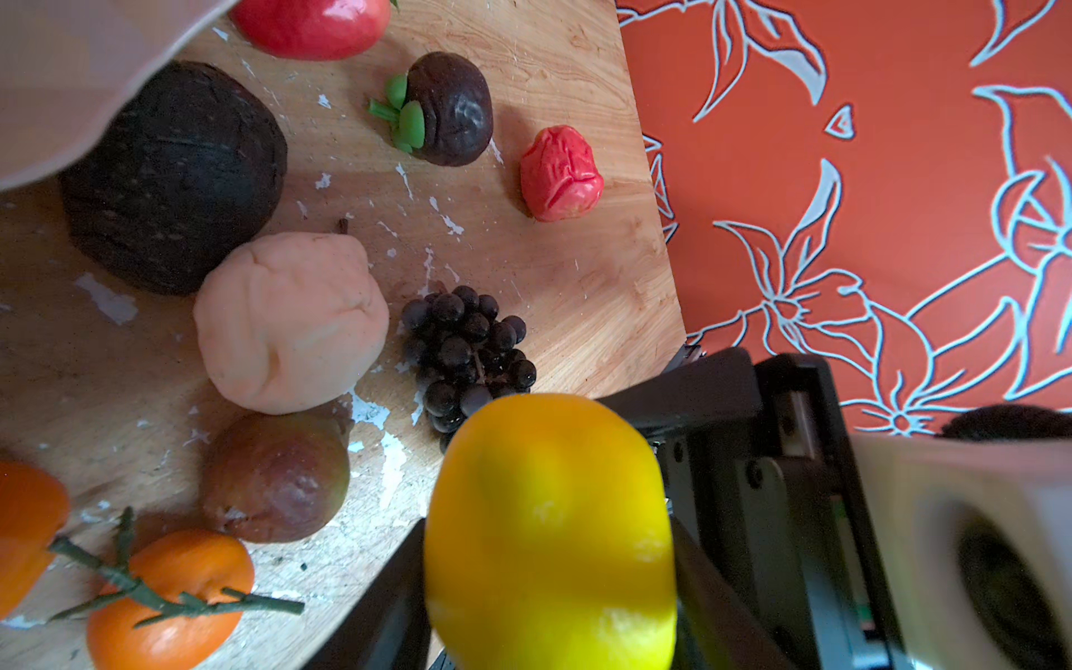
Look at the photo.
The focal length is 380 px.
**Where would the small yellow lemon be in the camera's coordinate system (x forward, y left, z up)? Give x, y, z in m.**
0.069, -0.001, -0.038

